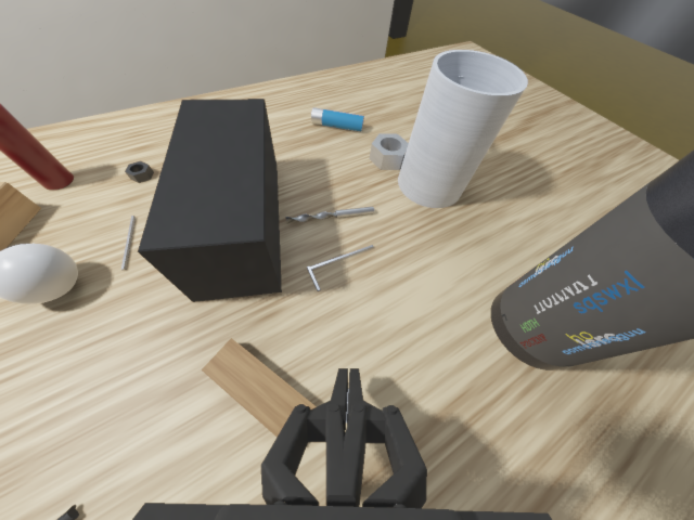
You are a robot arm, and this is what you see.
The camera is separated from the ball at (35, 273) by 17.4 cm.
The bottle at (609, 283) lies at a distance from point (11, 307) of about 38.2 cm.
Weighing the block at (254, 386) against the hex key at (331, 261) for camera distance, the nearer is the block.
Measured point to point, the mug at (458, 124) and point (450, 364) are 18.3 cm apart.
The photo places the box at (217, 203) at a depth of 16.7 cm.
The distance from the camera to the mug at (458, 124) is 20.4 cm.
